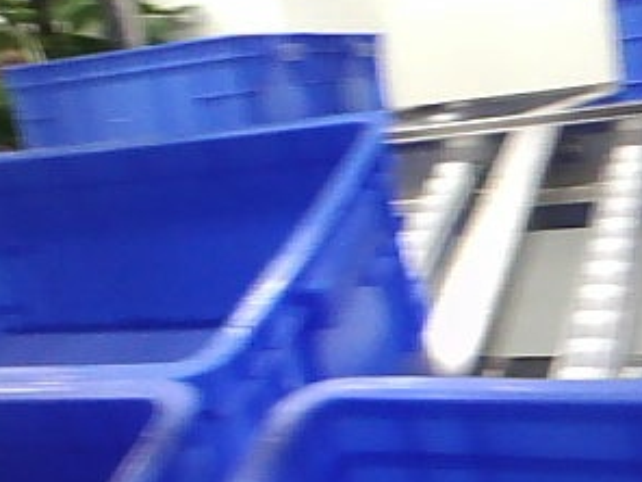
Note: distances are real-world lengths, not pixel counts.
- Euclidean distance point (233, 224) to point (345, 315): 22.0 centimeters
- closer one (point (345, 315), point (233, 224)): point (345, 315)
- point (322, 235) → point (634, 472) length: 25.0 centimeters
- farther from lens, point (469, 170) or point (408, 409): point (469, 170)
